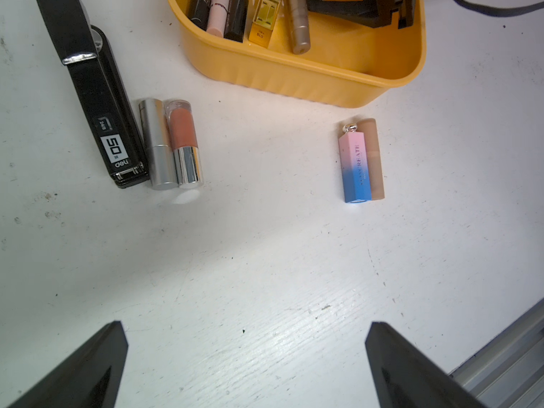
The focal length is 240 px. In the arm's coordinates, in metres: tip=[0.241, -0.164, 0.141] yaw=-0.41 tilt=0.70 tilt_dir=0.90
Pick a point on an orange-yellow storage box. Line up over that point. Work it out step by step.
Orange-yellow storage box: at (305, 83)
Going straight down, the gripper lands at: (223, 288)
Error right in the image ≈ 0.071 m
Error up in the image ≈ 0.179 m
Image right, in the arm's axes = (cos(yaw), sin(yaw)) = (cos(-0.41), sin(-0.41)) = (0.917, -0.399)
Image up, in the arm's axes = (-sin(yaw), cos(yaw)) = (0.399, 0.917)
Move = error right × image right + error up × image up = 0.071 × (0.917, -0.399) + 0.179 × (0.399, 0.917) = (0.137, 0.136) m
Goal = tip + move = (0.241, -0.164) + (0.137, 0.136) = (0.378, -0.028) m
Length of the move = √(0.137² + 0.136²) = 0.193 m
Lined up to begin with (within 0.02 m)? 0.193 ≥ 0.02, so no
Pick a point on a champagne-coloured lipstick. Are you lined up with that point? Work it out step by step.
Champagne-coloured lipstick: at (298, 27)
Going straight down, the gripper lands at: (223, 288)
Error right in the image ≈ 0.072 m
Error up in the image ≈ 0.249 m
Image right, in the arm's axes = (cos(yaw), sin(yaw)) = (cos(-0.41), sin(-0.41)) = (0.917, -0.399)
Image up, in the arm's axes = (-sin(yaw), cos(yaw)) = (0.399, 0.917)
Move = error right × image right + error up × image up = 0.072 × (0.917, -0.399) + 0.249 × (0.399, 0.917) = (0.165, 0.200) m
Goal = tip + move = (0.241, -0.164) + (0.165, 0.200) = (0.406, 0.036) m
Length of the move = √(0.165² + 0.200²) = 0.259 m
Lined up (within 0.02 m)? 0.259 ≥ 0.02, so no
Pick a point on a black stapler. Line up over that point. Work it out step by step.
Black stapler: at (97, 97)
Going straight down, the gripper lands at: (223, 288)
Error right in the image ≈ -0.103 m
Error up in the image ≈ 0.139 m
Image right, in the arm's axes = (cos(yaw), sin(yaw)) = (cos(-0.41), sin(-0.41)) = (0.917, -0.399)
Image up, in the arm's axes = (-sin(yaw), cos(yaw)) = (0.399, 0.917)
Move = error right × image right + error up × image up = -0.103 × (0.917, -0.399) + 0.139 × (0.399, 0.917) = (-0.039, 0.169) m
Goal = tip + move = (0.241, -0.164) + (-0.039, 0.169) = (0.202, 0.005) m
Length of the move = √((-0.039)² + 0.169²) = 0.173 m
Lined up to begin with (within 0.02 m)? 0.173 ≥ 0.02, so no
